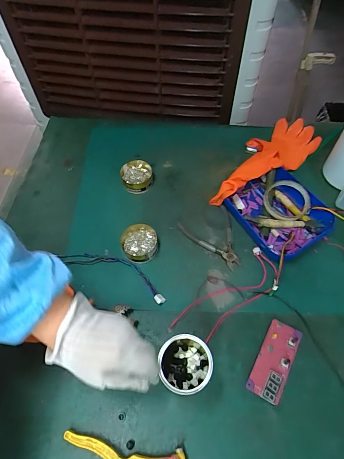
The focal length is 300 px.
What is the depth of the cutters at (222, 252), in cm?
56.2
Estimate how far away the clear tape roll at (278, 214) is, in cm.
57.9
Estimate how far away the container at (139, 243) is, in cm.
55.0
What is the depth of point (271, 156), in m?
0.626
